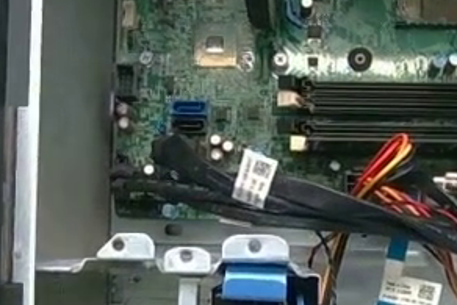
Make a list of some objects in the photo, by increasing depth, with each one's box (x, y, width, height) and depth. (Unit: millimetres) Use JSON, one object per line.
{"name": "orange wire", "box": [377, 186, 55, 31], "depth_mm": 253}
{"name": "yellow wire", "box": [319, 142, 94, 163], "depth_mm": 254}

